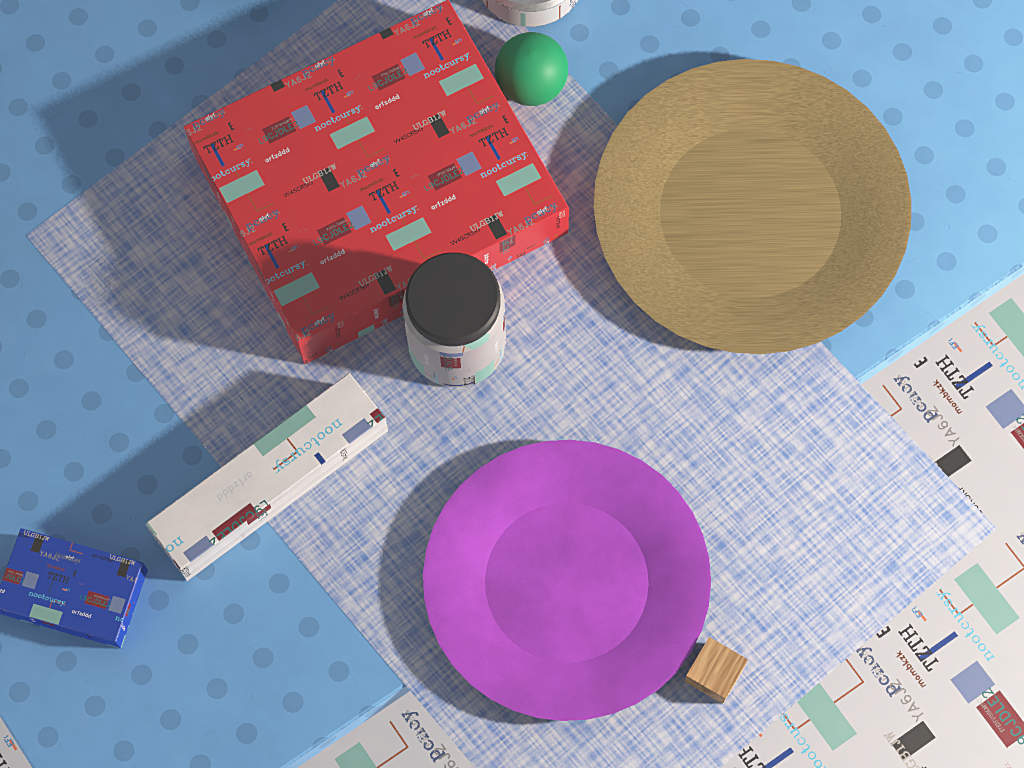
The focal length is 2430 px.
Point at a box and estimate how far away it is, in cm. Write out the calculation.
Location: (375, 176)
Opposite edges: (242, 246), (512, 111)
Size in pixels = √((512 − 242)² + (246 − 111)²) = 302 px
True size ≈ 22.8 cm
Depth = focal length × true size / size in pixels = 2430 × 22.8 / 302 = 183.5 cm
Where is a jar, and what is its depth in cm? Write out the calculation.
Location: (455, 319)
Opposite edges: (405, 321), (504, 317)
Size in pixels = √((504 − 405)² + (321 − 317)²) = 99 px
True size ≈ 7.2 cm
Depth = focal length × true size / size in pixels = 2430 × 7.2 / 99 = 176.7 cm
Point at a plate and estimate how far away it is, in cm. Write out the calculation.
Location: (752, 206)
Opposite edges: (594, 206), (910, 206)
Size in pixels = 910 − 594 = 316 px
True size ≈ 23.9 cm
Depth = focal length × true size / size in pixels = 2430 × 23.9 / 316 = 183.8 cm
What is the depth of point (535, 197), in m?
1.811
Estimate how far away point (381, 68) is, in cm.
184.5
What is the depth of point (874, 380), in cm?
251.5
